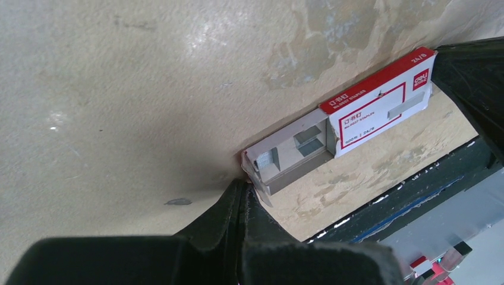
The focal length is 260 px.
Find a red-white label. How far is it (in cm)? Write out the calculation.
Position in the image: (366, 120)
Edges: (340, 135), (404, 97)
Apparent size = sqrt((404 - 340)^2 + (135 - 97)^2) = 74 px
Physical size: about 4.4 cm
Distance from the camera = focal length * physical size / apparent size = 260 * 4.4 / 74 = 15.5 cm
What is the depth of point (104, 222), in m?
0.126
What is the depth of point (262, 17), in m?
0.095
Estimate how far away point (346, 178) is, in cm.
20.2
